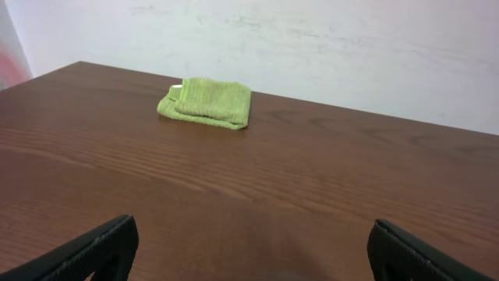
Operator: Roughly how long would you say the cloth at column 210, row 101 is?
Robot: 160mm
Operator: what depth is the cloth at column 210, row 101 at
Robot: 482mm
